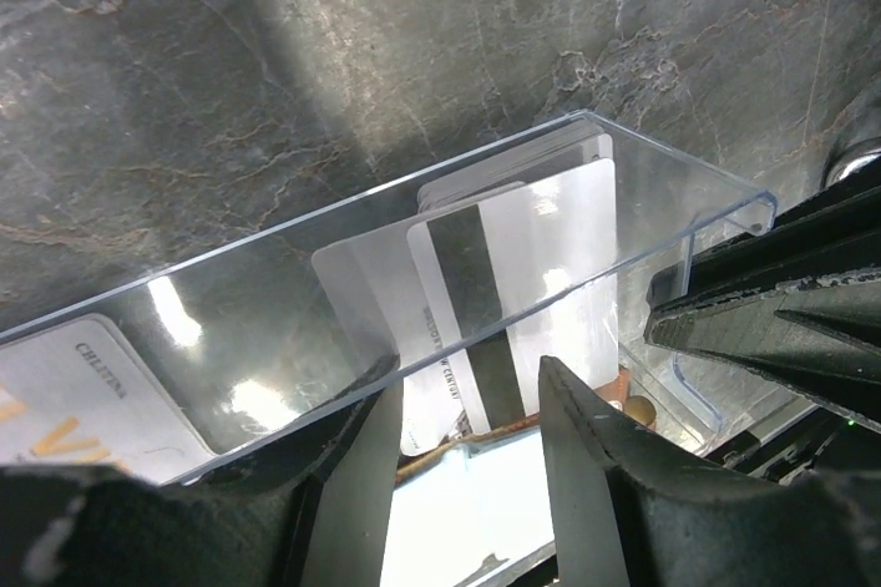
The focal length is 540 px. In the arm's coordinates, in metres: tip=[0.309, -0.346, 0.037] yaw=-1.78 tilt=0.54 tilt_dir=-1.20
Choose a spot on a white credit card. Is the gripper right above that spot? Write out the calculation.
White credit card: at (55, 399)
Spot straight below the gripper: (430, 315)
Error right in the image ~ -0.097 m
Error up in the image ~ 0.008 m, after correcting for the viewing angle (in raw pixels, the point is below the landing spot)
Image right, in the arm's axes = (cos(yaw), sin(yaw)) = (cos(-1.78), sin(-1.78)) = (-0.208, -0.978)
Image up, in the arm's axes = (-sin(yaw), cos(yaw)) = (0.978, -0.208)
Move = error right * image right + error up * image up = -0.097 * (-0.208, -0.978) + 0.008 * (0.978, -0.208) = (0.028, 0.093) m
Target = tip + move = (0.309, -0.346) + (0.028, 0.093) = (0.337, -0.253) m
Distance to move = sqrt(0.028**2 + 0.093**2) = 0.097 m
Lined up (within 0.02 m)? 0.097 >= 0.02, so no
